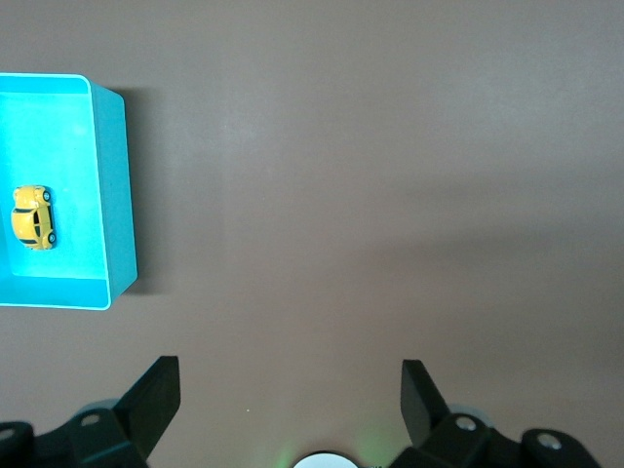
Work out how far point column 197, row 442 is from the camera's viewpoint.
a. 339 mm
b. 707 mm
b.
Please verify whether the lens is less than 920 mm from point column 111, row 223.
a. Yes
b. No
a.
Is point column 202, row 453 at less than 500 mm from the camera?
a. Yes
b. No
b.
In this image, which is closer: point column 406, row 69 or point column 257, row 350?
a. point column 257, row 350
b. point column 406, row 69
b.
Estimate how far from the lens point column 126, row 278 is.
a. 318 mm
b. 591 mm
b.
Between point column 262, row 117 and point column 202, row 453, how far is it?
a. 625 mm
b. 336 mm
a.
